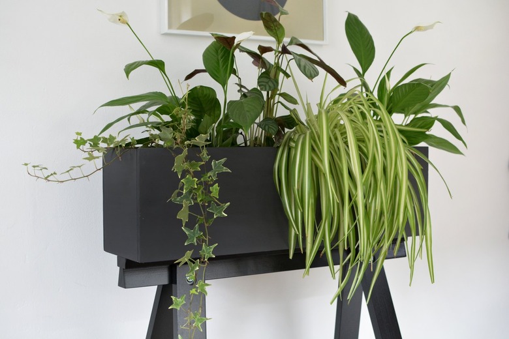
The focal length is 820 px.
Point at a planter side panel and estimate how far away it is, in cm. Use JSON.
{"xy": [121, 205], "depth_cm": 180.3}
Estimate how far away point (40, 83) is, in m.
2.053
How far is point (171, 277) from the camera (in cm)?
180.5
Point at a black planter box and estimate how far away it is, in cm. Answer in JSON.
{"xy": [157, 215], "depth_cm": 171.7}
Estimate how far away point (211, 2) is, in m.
2.231
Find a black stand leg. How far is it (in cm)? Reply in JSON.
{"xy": [381, 307], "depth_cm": 204.4}
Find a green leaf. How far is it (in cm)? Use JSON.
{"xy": [138, 99], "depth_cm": 179.6}
